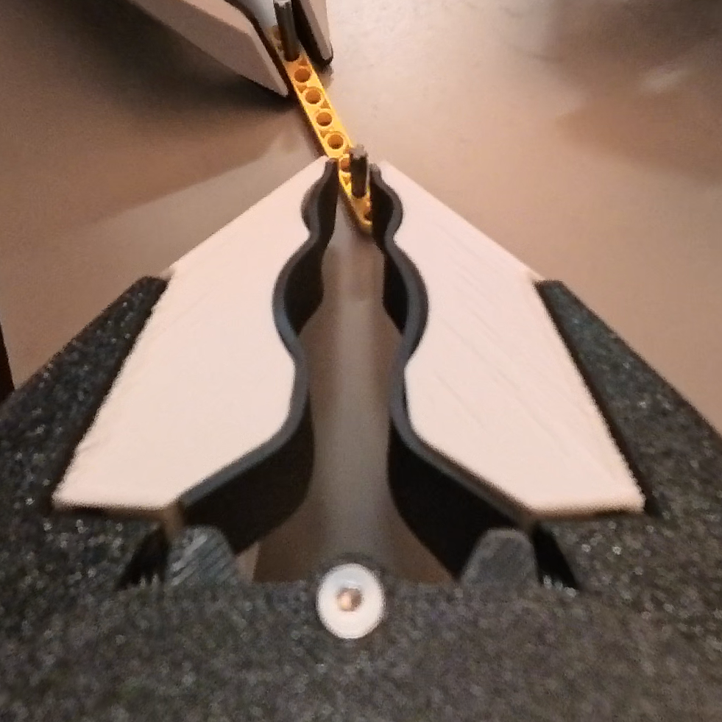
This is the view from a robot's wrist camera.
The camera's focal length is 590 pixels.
Guess how far the table near (651, 282) is from the lens.
[1] 161 mm [2] 79 mm
[1]
Guess how far point (474, 143) is from the lens.
[1] 165 mm [2] 350 mm
[1]
Guess how far the grey peg near (282, 22) is from the lens.
[1] 80 mm [2] 145 mm [3] 24 mm [4] 44 mm
[2]
